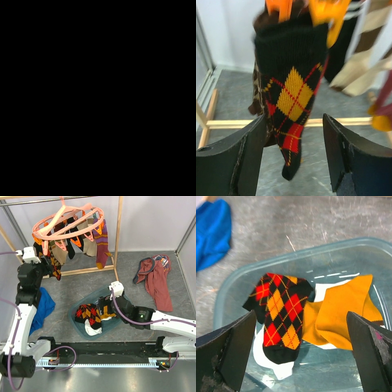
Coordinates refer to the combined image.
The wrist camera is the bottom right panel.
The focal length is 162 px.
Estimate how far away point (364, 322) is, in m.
0.113
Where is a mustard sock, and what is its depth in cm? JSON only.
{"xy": [341, 313], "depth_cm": 29.9}
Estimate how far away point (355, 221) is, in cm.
39.5
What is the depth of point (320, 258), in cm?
31.9
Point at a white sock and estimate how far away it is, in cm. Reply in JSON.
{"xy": [274, 369], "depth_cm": 30.8}
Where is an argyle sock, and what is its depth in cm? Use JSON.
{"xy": [280, 313], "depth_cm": 31.5}
